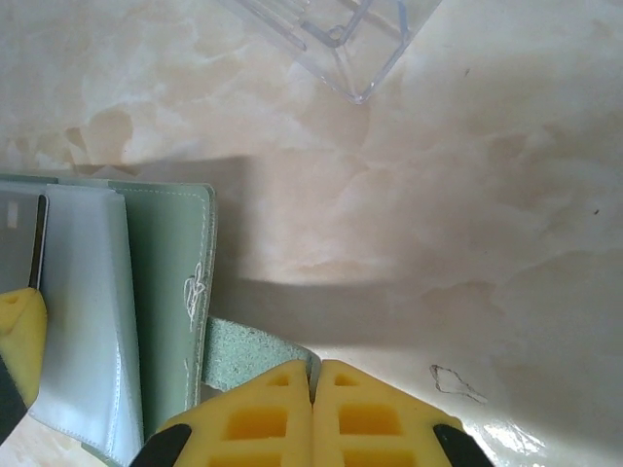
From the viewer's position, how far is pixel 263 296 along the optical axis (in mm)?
132

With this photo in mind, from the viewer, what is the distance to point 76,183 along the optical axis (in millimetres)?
159

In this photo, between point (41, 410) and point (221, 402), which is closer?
point (221, 402)

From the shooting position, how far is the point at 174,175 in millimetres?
145

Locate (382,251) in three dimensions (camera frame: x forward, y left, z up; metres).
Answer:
(0.116, -0.021, -0.004)

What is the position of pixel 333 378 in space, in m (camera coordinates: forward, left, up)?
(0.081, -0.005, -0.030)

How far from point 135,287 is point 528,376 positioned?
0.408 ft

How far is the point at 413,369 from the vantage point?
0.114 meters

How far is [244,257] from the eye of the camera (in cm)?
13.5

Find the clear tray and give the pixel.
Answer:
(341,39)

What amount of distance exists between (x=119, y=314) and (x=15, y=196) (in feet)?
0.259

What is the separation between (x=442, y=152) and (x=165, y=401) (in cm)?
11.7

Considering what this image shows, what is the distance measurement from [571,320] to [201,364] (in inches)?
4.21

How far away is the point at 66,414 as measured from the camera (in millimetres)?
143

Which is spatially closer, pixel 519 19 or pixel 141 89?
pixel 519 19

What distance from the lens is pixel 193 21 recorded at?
13.9 cm

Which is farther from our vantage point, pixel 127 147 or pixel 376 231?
pixel 127 147

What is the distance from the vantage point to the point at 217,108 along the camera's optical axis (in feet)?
0.447
